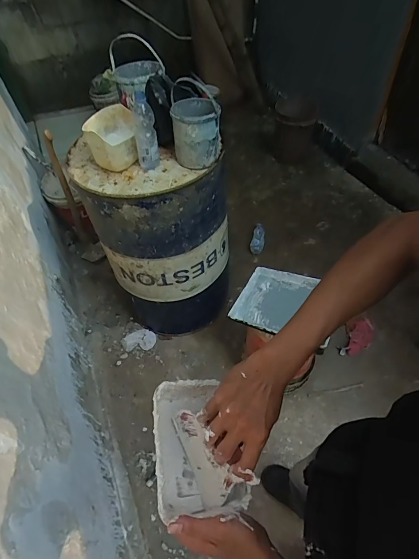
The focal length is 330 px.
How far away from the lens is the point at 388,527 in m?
0.38

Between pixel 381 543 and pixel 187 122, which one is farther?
pixel 187 122

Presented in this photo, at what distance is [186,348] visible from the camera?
1.77m

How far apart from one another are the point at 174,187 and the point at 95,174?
0.32 metres

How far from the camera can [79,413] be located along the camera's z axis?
1.19 meters

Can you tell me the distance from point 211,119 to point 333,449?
0.96 meters

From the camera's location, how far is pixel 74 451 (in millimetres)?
1001

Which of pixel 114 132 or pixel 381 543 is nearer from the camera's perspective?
pixel 381 543

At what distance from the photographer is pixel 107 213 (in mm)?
1166

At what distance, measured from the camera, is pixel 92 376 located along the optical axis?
154.5 centimetres

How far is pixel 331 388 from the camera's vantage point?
5.166 ft

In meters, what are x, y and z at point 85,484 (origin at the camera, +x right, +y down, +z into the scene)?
(-0.371, 0.614, 0.999)

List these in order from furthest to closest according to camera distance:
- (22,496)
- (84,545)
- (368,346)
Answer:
(368,346), (84,545), (22,496)

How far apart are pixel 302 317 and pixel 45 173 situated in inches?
92.71

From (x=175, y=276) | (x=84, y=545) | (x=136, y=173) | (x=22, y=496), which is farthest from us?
(x=175, y=276)

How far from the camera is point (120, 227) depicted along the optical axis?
1.21 meters

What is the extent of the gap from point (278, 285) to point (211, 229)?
35.7cm

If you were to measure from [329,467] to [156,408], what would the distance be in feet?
0.81

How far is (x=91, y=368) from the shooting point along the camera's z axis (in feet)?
5.25

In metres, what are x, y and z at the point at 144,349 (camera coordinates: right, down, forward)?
(-0.346, 0.377, 1.782)

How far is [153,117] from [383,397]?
5.085 feet

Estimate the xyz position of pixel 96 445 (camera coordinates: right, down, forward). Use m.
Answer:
(-0.425, 0.628, 1.257)
